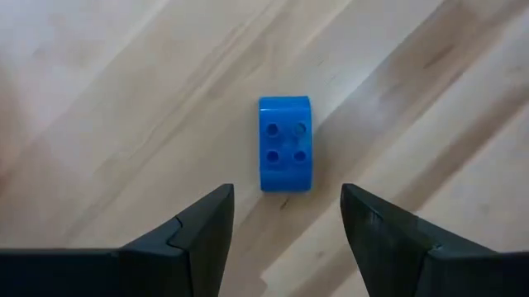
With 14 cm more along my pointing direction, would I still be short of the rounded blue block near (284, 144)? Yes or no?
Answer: no
